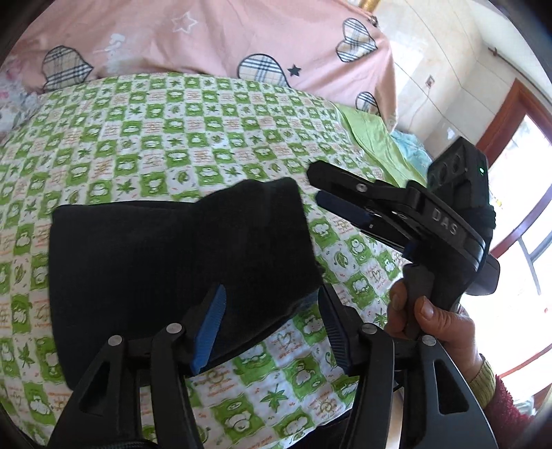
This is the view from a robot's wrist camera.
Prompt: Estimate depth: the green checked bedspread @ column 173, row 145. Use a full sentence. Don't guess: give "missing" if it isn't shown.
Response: Relative to the camera, the green checked bedspread @ column 173, row 145 sits at a depth of 30.1 cm.

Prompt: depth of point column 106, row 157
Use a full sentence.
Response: The z-distance from the camera to point column 106, row 157 is 23.2 cm.

